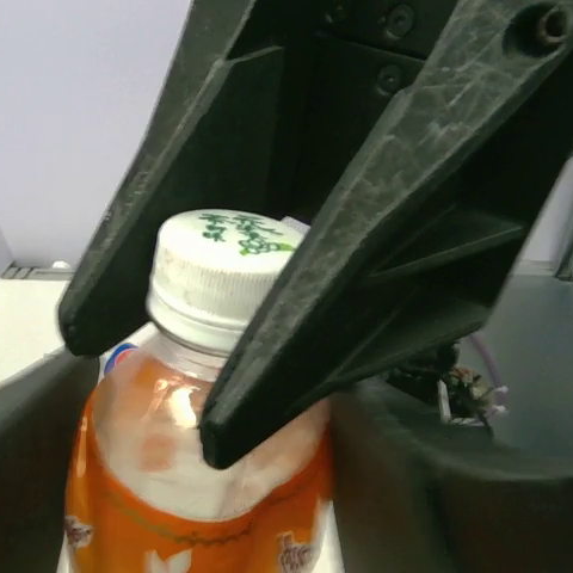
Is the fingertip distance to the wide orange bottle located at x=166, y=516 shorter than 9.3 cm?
Yes

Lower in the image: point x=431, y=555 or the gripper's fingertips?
Point x=431, y=555

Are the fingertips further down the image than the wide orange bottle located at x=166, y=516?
No

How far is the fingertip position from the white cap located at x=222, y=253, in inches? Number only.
2.7

